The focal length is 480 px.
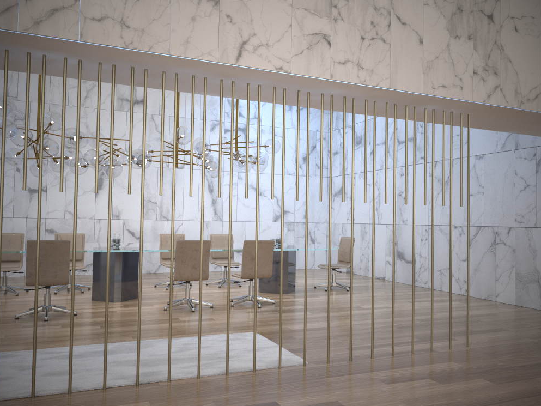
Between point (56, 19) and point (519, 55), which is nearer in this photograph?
point (56, 19)

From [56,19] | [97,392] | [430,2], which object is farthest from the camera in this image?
[430,2]

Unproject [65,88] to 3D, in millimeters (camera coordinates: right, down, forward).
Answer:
(-1501, -842, 3550)

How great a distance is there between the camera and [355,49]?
4.25 meters

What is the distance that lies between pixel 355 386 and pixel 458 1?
373 centimetres

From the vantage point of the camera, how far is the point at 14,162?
24.6ft

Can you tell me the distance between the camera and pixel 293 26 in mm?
4011

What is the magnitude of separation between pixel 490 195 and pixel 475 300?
1.79 meters

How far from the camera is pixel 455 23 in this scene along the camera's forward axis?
15.5 feet

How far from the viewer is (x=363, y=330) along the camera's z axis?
573 centimetres

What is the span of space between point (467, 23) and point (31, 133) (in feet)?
18.4

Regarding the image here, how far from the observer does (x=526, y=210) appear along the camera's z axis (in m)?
7.59

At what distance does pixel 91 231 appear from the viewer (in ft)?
35.6

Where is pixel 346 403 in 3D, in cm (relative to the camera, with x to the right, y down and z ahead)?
(54, 142, 342)

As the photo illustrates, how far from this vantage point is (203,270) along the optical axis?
6876 millimetres

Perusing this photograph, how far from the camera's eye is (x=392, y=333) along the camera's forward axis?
4.65 m

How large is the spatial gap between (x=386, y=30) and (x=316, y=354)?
3.09 metres

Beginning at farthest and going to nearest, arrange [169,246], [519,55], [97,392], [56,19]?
[169,246]
[519,55]
[97,392]
[56,19]

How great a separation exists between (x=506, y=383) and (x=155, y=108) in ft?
31.6

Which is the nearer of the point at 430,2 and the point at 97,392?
the point at 97,392

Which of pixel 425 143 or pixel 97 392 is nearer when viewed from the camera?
pixel 97 392

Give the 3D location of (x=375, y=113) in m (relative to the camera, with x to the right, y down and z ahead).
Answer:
(1.00, -0.86, 4.63)

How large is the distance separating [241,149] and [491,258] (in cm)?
653
